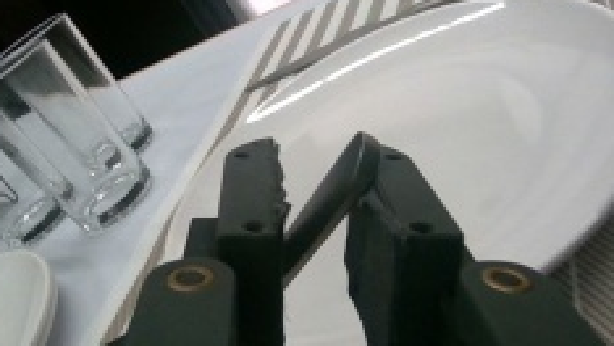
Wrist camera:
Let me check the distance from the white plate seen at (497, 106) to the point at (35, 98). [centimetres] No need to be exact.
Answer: 23 centimetres.
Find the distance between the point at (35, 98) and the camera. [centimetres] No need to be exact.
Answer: 30 centimetres.
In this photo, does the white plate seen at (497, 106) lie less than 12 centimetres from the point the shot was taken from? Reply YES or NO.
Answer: NO.
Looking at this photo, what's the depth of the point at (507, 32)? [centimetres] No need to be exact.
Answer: 26 centimetres.
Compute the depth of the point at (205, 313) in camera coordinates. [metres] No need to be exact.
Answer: 0.06 metres.
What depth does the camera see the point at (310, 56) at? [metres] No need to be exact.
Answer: 0.38 metres.
